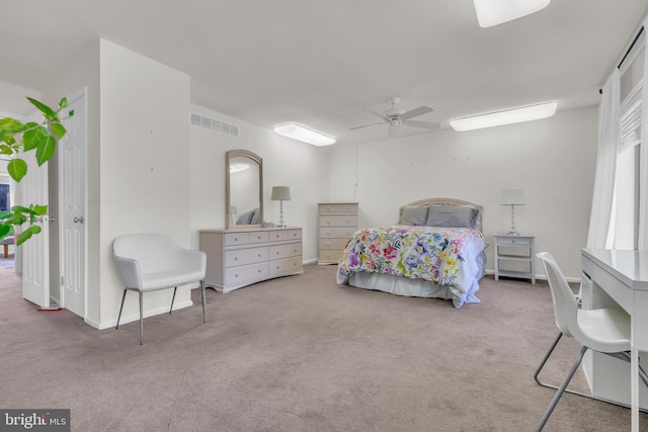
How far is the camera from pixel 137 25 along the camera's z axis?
2670mm

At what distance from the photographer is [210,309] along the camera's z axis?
348 cm

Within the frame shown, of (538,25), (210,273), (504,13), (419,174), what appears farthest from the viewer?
(419,174)

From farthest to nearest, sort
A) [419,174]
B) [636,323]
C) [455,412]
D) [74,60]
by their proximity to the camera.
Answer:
[419,174] → [74,60] → [455,412] → [636,323]

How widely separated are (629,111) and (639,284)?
2.80 metres

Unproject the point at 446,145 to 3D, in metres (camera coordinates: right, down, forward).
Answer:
(2.18, -1.26, 5.81)

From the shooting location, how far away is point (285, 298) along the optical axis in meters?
3.89

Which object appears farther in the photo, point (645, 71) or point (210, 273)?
point (210, 273)

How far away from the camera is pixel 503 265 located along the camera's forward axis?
516cm

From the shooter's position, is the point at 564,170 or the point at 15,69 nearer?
the point at 15,69

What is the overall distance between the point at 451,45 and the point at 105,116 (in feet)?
10.4

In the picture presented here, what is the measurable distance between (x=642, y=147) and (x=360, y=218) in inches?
188

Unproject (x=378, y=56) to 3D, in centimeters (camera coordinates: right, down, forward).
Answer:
(52, -153, 313)

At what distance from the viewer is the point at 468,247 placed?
384cm

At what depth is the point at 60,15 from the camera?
8.34 feet

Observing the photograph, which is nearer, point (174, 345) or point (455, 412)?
point (455, 412)

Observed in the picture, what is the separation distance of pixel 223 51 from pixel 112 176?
154 centimetres

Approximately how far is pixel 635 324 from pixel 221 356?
7.58 ft

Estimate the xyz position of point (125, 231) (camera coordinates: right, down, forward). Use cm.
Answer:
(-186, 14, 304)

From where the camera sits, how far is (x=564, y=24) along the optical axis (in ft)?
8.64

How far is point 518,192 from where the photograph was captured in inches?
188

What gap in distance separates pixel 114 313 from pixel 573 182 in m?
5.96

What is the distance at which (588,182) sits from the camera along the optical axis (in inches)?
183
